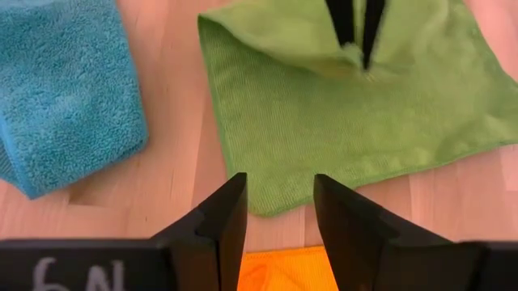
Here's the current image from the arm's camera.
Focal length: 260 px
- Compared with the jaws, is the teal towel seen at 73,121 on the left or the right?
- left
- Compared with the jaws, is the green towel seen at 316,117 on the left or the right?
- right
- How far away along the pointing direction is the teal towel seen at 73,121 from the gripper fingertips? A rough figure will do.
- approx. 8 cm
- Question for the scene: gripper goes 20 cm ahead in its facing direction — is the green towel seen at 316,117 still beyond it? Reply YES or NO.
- NO
